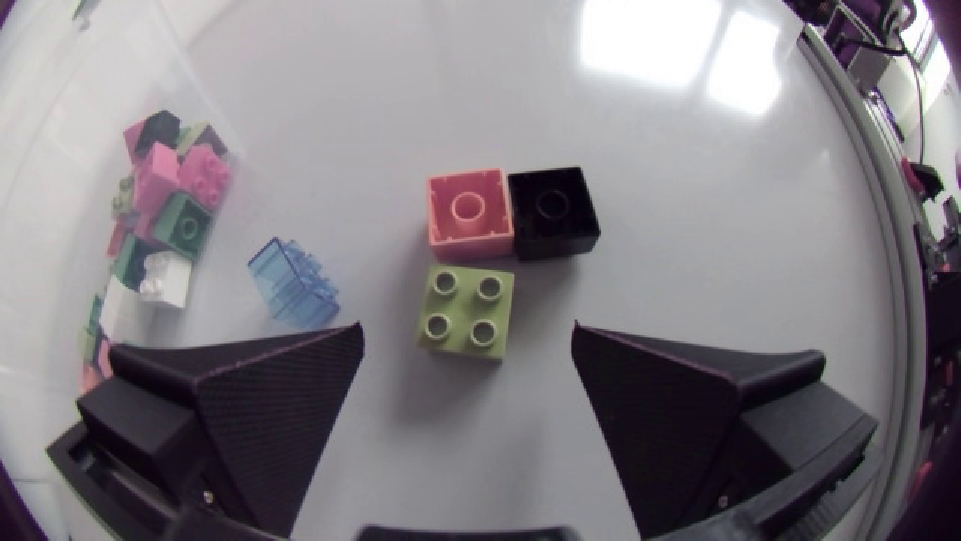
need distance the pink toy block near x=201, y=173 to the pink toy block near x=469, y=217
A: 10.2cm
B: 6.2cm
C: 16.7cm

C

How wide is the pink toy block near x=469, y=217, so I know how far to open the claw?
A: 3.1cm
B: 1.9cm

A

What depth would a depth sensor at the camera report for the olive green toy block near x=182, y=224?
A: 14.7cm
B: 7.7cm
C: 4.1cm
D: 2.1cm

A

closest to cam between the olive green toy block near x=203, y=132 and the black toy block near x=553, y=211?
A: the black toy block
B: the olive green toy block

A

